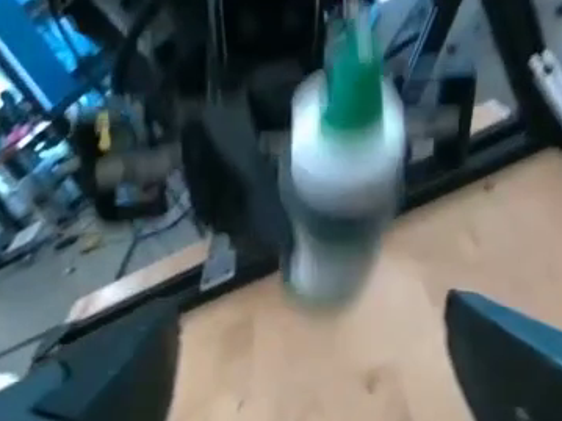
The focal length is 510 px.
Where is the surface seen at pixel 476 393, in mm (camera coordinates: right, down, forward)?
(36, 34, 95)

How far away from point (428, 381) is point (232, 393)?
0.197 m

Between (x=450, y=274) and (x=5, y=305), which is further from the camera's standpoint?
(x=5, y=305)

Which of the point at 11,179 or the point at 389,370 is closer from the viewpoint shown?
the point at 389,370

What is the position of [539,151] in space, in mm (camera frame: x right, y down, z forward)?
(291, -67, 582)

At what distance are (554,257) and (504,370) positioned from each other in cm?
40.9

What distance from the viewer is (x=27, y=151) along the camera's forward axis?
475.7 centimetres

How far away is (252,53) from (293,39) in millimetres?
20

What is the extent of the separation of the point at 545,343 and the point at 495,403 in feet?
0.055

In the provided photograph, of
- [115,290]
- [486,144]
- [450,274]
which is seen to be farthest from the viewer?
[115,290]

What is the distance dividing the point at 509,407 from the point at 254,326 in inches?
19.85

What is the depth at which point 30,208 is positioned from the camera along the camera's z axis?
15.808ft

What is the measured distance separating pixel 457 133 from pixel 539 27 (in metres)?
0.358

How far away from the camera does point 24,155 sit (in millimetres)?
4748

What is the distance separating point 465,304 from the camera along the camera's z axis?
10.0 cm

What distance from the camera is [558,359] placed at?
0.074m

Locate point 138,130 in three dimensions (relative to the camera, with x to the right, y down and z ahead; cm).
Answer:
(-6.5, -3.6, 22.9)

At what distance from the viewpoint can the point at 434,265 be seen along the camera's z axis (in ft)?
1.680

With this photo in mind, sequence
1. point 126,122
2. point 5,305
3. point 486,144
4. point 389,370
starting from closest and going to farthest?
point 126,122 < point 389,370 < point 486,144 < point 5,305

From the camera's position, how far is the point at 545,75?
526 millimetres

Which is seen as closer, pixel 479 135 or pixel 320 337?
pixel 320 337

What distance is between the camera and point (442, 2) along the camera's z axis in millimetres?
526

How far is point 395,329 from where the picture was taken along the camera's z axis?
0.466 m
